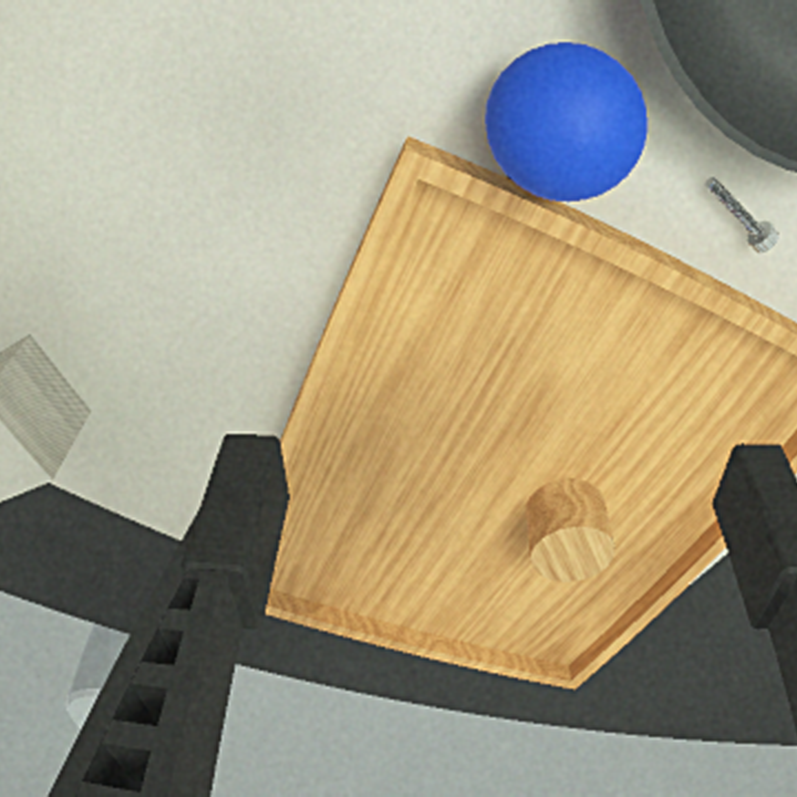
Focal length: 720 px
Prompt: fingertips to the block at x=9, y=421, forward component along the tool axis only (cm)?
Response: Around 8.4 centimeters forward.

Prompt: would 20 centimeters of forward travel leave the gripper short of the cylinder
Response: No

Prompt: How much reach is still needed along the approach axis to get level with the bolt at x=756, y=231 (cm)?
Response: 11.5 centimeters forward.

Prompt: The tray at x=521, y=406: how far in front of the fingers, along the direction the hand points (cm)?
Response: Roughly 11.6 centimeters ahead of the tips.

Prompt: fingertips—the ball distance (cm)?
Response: approx 8.8 centimeters

